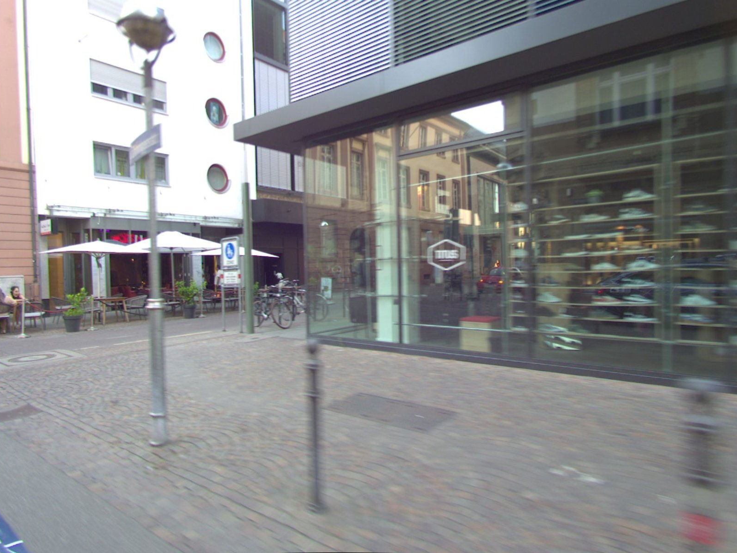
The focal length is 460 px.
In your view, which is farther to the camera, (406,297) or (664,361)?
(406,297)

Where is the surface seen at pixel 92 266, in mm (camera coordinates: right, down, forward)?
(-9851, -367, 15848)

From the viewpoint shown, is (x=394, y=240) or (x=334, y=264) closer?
(x=394, y=240)

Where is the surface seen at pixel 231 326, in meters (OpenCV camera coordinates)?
(-3.92, 1.38, 12.96)

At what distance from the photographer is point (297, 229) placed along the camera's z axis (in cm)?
2385

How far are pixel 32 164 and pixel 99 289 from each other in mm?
4502

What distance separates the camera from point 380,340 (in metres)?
8.24

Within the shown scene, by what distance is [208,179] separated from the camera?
66.1 ft

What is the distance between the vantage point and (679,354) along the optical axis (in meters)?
5.28

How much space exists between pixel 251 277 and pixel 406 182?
4.23 m

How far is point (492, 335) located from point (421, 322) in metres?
1.27

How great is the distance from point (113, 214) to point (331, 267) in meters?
9.84

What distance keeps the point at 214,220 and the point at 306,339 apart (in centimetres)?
1272

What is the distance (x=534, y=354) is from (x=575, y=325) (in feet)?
3.23

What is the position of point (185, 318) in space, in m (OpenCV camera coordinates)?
(-5.82, 1.30, 14.31)

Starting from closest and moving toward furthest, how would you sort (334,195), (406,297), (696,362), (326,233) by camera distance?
(696,362)
(406,297)
(326,233)
(334,195)

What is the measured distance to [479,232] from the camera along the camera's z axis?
11.2 metres

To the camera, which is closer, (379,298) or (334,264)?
(379,298)

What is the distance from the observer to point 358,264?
27.2ft

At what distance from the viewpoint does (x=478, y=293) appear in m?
11.0

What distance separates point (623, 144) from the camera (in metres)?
5.63

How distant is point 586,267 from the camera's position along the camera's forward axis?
5844mm

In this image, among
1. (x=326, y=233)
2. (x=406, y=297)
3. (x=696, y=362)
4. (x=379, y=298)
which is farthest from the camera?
(x=326, y=233)
